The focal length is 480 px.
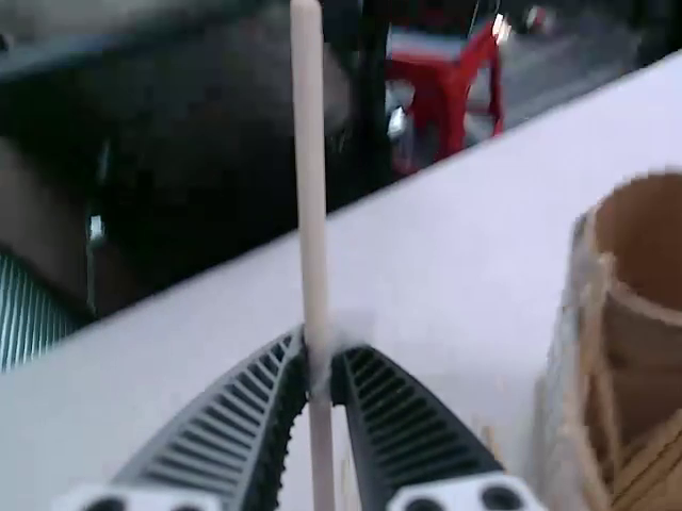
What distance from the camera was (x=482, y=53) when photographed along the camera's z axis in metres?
1.111

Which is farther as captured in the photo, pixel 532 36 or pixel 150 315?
pixel 532 36

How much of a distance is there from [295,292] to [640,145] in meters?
0.357

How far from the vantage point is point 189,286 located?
45.9cm

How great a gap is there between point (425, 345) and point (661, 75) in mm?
393

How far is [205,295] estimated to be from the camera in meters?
0.450

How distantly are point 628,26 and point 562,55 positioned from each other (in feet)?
0.935

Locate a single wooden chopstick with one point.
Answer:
(310, 181)

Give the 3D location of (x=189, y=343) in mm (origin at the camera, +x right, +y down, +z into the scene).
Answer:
(-126, 82, 425)

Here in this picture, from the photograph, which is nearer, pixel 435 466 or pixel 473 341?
pixel 435 466

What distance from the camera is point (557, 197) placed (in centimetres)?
44.4

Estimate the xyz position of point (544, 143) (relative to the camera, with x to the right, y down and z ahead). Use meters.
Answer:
(0.210, -0.107, 0.481)

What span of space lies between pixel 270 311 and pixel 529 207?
0.833 ft

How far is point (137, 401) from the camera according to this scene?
405mm

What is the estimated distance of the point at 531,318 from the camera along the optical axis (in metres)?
0.385

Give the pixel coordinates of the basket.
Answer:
(597, 363)

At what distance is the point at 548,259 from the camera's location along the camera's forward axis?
1.351 feet

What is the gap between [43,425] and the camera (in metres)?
0.408
